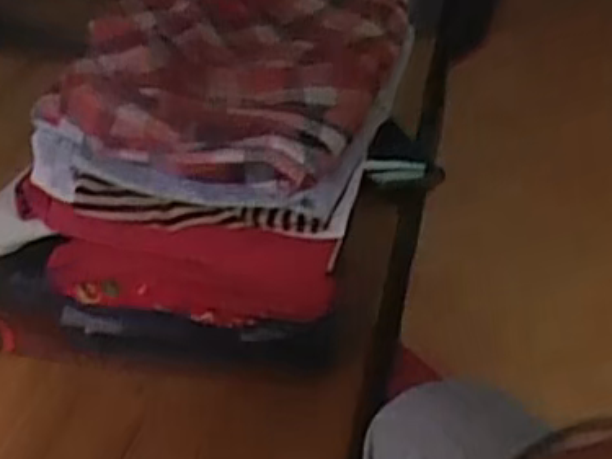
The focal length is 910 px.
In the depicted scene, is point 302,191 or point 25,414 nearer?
point 302,191

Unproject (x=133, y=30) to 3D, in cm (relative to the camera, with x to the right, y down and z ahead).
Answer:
(-12.4, -14.2, 63.9)

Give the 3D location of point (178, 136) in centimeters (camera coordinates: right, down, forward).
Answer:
(-7.9, -5.7, 55.6)

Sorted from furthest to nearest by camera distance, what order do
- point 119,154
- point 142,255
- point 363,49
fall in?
point 363,49 > point 142,255 > point 119,154

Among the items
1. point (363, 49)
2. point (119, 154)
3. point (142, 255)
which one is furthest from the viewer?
point (363, 49)

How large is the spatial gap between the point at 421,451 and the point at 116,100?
29.2 centimetres

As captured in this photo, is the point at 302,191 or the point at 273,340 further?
the point at 273,340

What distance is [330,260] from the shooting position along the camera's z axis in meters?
0.633

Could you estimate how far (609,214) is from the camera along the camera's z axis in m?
1.411

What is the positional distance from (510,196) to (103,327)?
747 mm

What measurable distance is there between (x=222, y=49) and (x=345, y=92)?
0.095 metres

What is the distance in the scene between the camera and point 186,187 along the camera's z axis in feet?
1.876

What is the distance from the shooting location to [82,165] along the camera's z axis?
57.3 centimetres

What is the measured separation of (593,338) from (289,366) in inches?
34.55

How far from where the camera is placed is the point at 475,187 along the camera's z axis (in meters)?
1.208

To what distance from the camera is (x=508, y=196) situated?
4.121 feet

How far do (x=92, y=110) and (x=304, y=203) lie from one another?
0.475 feet

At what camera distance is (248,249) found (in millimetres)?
608

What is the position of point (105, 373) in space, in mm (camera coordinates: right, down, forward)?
(-147, 106, 661)

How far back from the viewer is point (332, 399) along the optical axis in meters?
0.672

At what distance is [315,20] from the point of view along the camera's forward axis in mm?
741

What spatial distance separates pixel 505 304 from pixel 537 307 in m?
0.072

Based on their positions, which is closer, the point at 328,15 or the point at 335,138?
the point at 335,138
